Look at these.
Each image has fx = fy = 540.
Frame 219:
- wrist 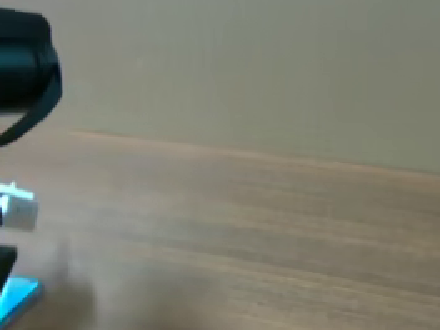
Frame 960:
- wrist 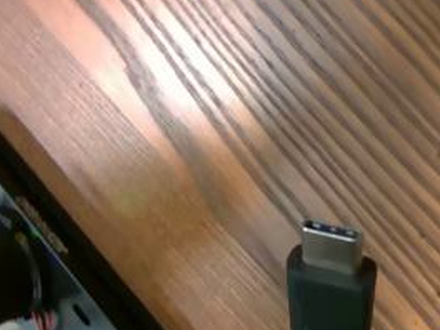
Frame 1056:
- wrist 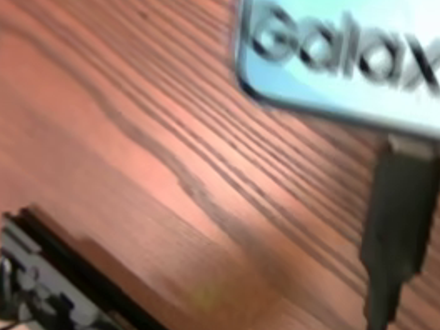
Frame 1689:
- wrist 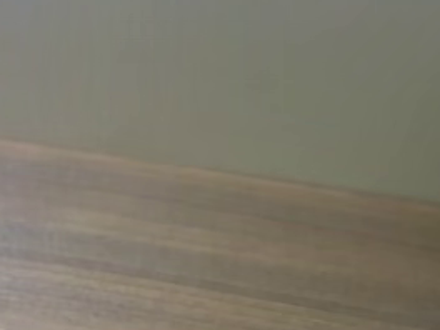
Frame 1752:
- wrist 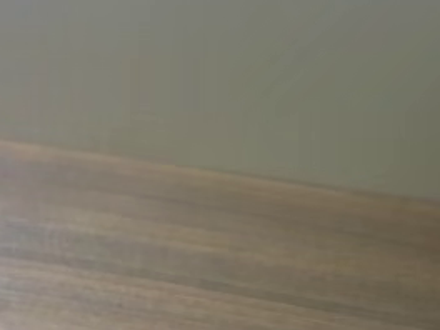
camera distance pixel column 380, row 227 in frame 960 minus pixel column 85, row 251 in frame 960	-111 millimeters
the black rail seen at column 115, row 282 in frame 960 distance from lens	334 millimeters
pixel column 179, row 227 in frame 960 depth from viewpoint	300 millimeters
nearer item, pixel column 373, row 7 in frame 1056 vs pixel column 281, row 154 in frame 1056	Pixel column 373, row 7 in frame 1056
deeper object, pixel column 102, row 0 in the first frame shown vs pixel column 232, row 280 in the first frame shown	Pixel column 102, row 0 in the first frame shown
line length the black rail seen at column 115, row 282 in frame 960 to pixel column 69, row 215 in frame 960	52 millimeters
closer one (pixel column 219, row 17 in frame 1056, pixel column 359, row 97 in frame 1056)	Pixel column 359, row 97 in frame 1056
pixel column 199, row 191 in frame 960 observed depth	287 millimeters
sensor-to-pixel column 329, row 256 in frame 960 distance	81 millimeters
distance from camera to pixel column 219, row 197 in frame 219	569 millimeters
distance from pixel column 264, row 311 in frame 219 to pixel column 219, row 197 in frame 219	193 millimeters
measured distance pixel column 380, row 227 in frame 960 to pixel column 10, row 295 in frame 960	207 millimeters
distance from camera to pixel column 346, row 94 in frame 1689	577 millimeters
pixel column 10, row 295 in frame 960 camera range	318 millimeters
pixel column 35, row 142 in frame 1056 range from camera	424 millimeters
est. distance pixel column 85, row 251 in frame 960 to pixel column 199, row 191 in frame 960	93 millimeters
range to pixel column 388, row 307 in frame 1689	409 millimeters
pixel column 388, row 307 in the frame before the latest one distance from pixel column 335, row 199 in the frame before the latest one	194 millimeters
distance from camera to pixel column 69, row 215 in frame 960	353 millimeters
